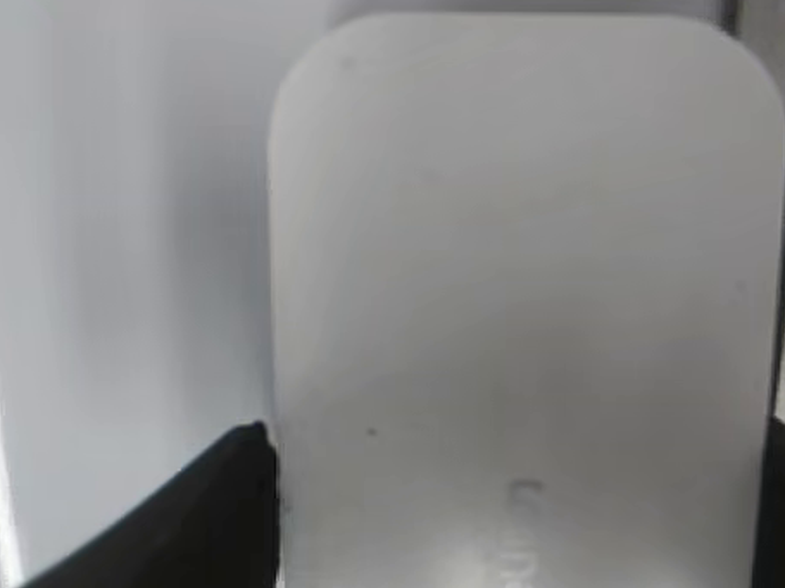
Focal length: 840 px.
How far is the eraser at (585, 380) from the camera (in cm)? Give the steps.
True size ≈ 6.1 cm
Edges: (276, 380), (768, 380)
Size in pixels = 768 - 276 = 492 px
Distance from the camera = focal length × true size / size in pixels = 840 × 6.1 / 492 = 10.4 cm
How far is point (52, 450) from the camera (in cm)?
14.8
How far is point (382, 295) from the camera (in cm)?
10.2
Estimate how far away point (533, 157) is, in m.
0.100
